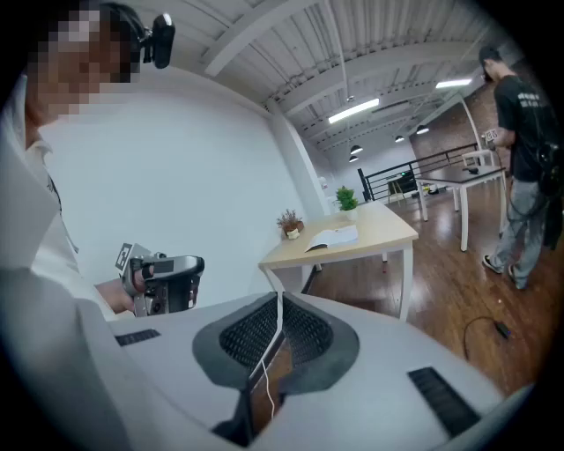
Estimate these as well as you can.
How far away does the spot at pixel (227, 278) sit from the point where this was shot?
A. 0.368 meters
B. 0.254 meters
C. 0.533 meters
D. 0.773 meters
D.

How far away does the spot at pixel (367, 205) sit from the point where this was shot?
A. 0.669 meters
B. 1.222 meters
B.

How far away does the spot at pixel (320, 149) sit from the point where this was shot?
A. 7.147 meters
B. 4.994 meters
B.

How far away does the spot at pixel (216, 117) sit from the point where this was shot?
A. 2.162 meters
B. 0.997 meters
B.

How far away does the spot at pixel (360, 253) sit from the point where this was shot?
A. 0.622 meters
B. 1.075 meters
A.

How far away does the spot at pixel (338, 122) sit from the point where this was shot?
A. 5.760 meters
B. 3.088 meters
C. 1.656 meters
B.

